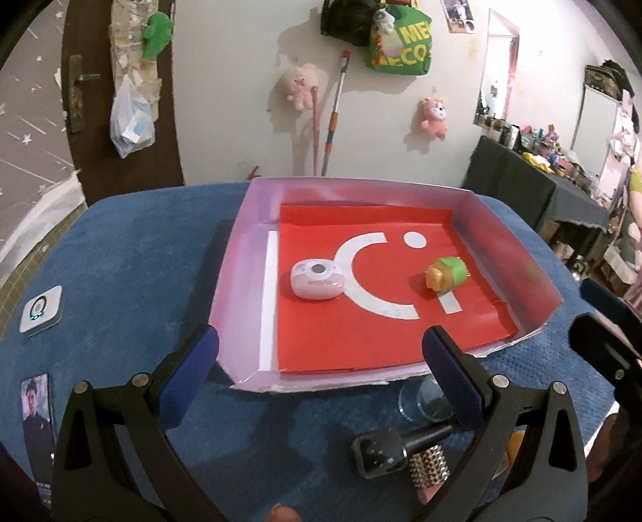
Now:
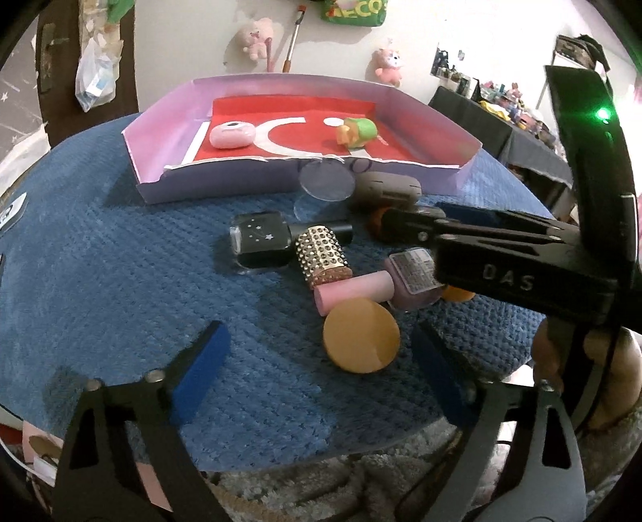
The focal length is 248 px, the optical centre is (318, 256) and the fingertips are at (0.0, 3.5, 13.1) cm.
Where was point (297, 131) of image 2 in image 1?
[380, 260]
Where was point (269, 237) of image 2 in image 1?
[390, 460]
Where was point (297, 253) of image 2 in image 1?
[410, 469]
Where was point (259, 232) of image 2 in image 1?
[381, 457]
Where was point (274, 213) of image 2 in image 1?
[392, 432]
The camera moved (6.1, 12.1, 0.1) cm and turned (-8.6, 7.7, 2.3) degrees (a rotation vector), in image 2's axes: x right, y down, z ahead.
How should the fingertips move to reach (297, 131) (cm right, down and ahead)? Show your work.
Match in image 1: (380, 260)
Lens distortion: too large to triangulate
Depth ≈ 29.0 cm
Right of the camera ≈ -2.8 cm
Down from the camera ≈ -16.1 cm
From the fingertips = (right, down, depth) - fingertips = (-2.8, -16.1, 29.0) - (0.0, 3.5, 13.1) = (-2.8, -19.6, 15.9) cm
Between the fingers? no
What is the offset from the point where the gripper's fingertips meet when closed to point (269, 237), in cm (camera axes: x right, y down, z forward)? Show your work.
Match in image 1: (390, 460)
Lens distortion: too large to triangulate
Depth ≈ 13.7 cm
Right of the camera = (x - centre x) × depth / focal length = (269 - 318) × 13.7 / 248 = -2.7 cm
Down from the camera = (y - centre y) × depth / focal length = (237 - 256) × 13.7 / 248 = -1.0 cm
From the fingertips = (right, down, depth) - fingertips = (-2.7, -1.0, 13.7) - (0.0, 3.5, 13.1) = (-2.7, -4.5, 0.6) cm
Between the fingers? no
